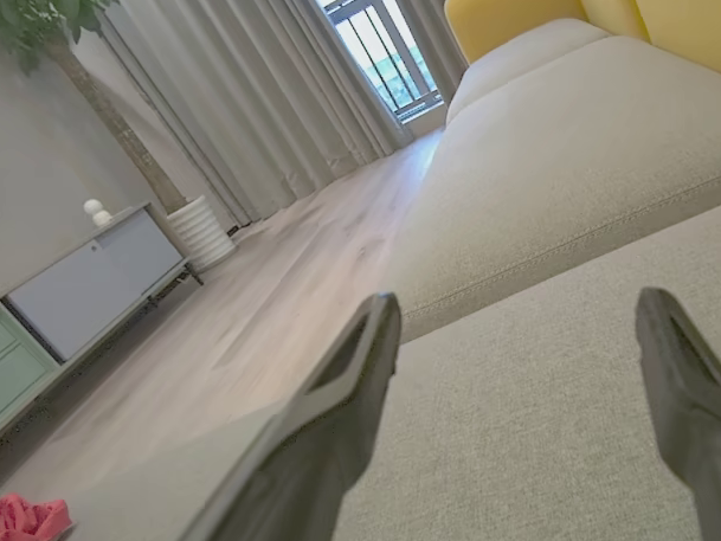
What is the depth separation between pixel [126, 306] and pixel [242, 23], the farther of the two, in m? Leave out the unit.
0.92
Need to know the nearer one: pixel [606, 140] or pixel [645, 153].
pixel [645, 153]
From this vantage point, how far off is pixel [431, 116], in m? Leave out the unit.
3.73
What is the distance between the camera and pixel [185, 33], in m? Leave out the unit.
3.86
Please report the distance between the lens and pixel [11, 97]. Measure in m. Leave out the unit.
3.27
